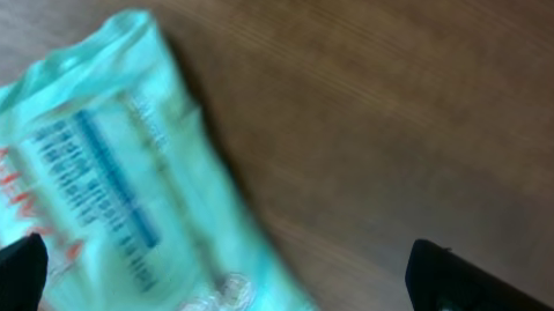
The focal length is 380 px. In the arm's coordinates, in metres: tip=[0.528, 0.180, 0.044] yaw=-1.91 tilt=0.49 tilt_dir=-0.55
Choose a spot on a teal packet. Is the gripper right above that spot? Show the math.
Teal packet: pixel (85, 156)
Going straight down, the gripper lands at: (215, 223)
Gap right in the image ≈ -0.042 m
Gap up in the image ≈ 0.024 m
Image right, in the arm's axes = (cos(yaw), sin(yaw)) = (cos(-1.91), sin(-1.91)) = (-0.333, -0.943)
Image up, in the arm's axes = (-sin(yaw), cos(yaw)) = (0.943, -0.333)
Move = gap right × image right + gap up × image up = -0.042 × (-0.333, -0.943) + 0.024 × (0.943, -0.333) = (0.037, 0.032) m
Goal = tip + move = (0.528, 0.180) + (0.037, 0.032) = (0.565, 0.212) m
Length of the move = √(0.037² + 0.032²) = 0.049 m
Lined up (within 0.02 m)? 0.049 ≥ 0.02, so no
